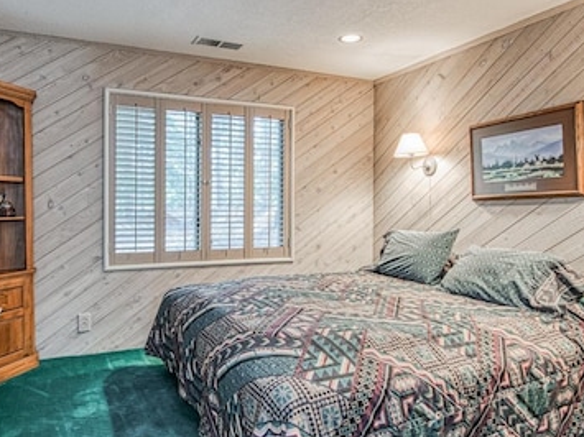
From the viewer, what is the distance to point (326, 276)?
11.7 ft

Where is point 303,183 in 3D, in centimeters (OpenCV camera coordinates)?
(10, -36, 468)

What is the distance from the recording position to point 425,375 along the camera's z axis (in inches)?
74.8

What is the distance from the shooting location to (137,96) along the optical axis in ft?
12.8

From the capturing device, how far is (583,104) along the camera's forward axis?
3.03m

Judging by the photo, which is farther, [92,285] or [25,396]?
[92,285]

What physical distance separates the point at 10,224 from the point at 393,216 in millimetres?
3384

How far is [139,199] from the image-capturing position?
3932 mm

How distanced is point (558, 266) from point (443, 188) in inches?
57.0

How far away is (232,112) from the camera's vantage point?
4297mm

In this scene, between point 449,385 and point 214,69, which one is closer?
point 449,385

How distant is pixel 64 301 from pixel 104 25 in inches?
85.8

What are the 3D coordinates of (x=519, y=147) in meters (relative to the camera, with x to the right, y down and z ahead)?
(1.59, -0.51, 3.40)

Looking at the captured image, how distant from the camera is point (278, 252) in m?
4.60

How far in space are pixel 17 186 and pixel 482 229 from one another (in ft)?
11.8

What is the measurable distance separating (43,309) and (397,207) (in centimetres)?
327

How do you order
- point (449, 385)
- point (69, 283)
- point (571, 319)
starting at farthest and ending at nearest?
point (69, 283) > point (571, 319) > point (449, 385)

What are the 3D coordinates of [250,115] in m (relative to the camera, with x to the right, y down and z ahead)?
(-0.40, -0.97, 4.38)

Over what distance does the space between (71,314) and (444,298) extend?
2846 millimetres

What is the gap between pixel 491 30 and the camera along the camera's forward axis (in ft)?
11.6

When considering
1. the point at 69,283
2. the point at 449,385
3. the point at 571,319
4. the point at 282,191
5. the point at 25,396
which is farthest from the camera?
the point at 282,191

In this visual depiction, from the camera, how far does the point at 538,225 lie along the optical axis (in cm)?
330
